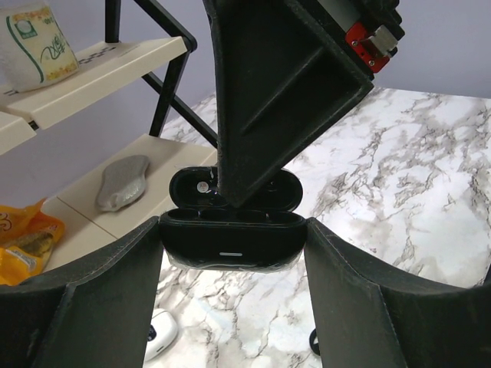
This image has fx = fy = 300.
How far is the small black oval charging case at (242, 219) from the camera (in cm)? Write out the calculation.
Physical size ~ 6.4 cm
Edges: (162, 215), (306, 223)
Size in pixels = sqrt((306 - 162)**2 + (223 - 215)**2) = 144 px
Depth = focal length * physical size / size in pixels = 300 * 6.4 / 144 = 13.3 cm
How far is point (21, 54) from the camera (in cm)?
39.1
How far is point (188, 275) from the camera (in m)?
0.400
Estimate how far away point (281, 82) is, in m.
0.123
